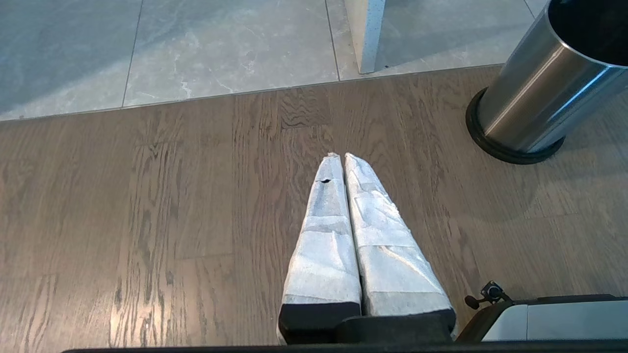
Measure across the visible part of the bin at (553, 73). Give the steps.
Real size ≈ 18.1 cm
Edge pixels: (518, 45), (597, 108)
Apparent size = √((597 - 518)² + (108 - 45)²) = 101 px
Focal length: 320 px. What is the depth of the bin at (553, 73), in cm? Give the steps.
Distance = focal length × real size / apparent size = 320 × 18.1 / 101 = 57.3 cm
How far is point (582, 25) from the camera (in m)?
0.620
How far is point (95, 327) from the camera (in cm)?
65.0
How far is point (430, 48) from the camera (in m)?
0.919
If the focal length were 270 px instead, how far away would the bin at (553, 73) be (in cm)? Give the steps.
Distance = focal length × real size / apparent size = 270 × 18.1 / 101 = 48.4 cm
